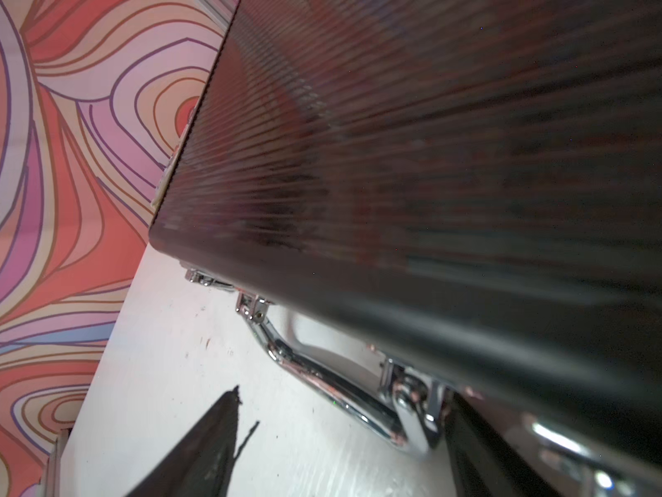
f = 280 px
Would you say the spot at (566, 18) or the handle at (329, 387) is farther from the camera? handle at (329, 387)
